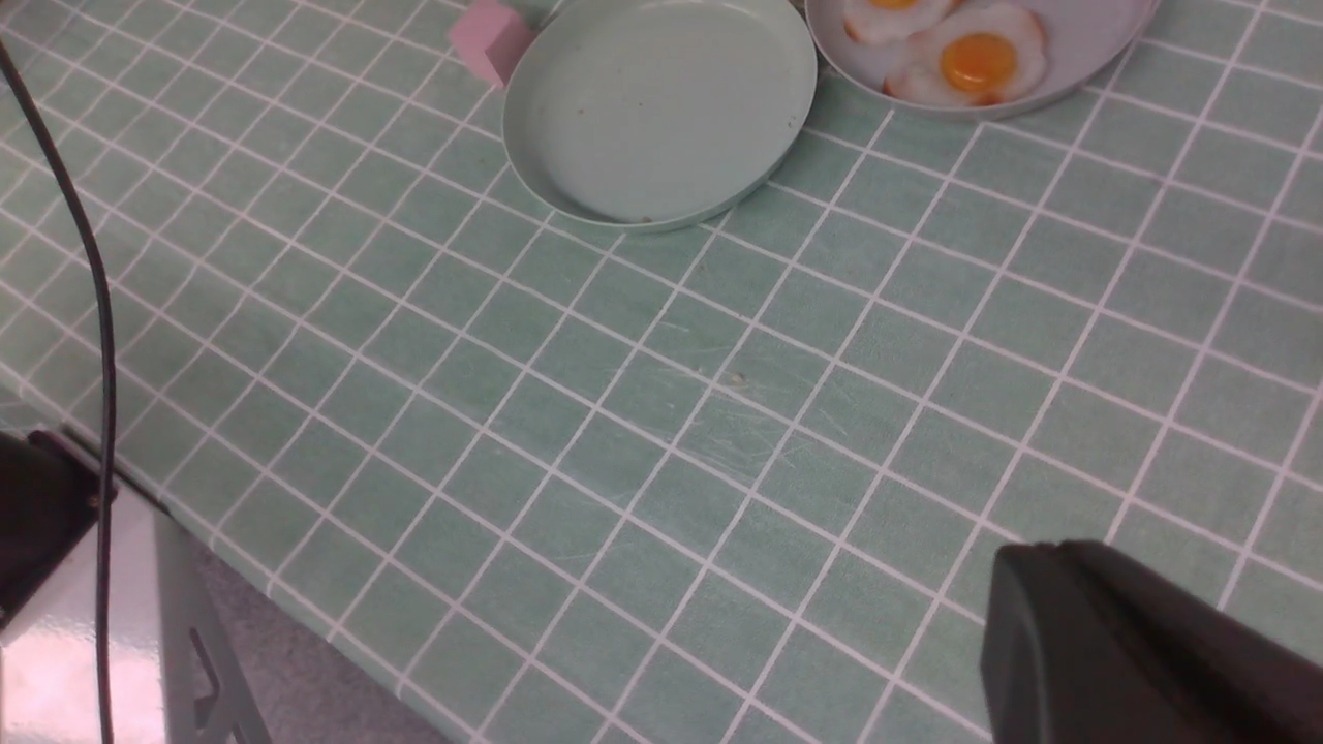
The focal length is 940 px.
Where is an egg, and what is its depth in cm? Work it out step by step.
Position in the image: (972, 63)
Edge pixels: (888, 73), (1045, 45)
Size in pixels = √((1045 - 888)² + (73 - 45)²) = 159 px
Real size ≈ 8.3 cm
Depth = focal length × real size / size in pixels = 940 × 8.3 / 159 = 49.1 cm
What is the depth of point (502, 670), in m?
0.45
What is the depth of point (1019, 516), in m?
0.42
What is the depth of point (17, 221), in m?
0.67
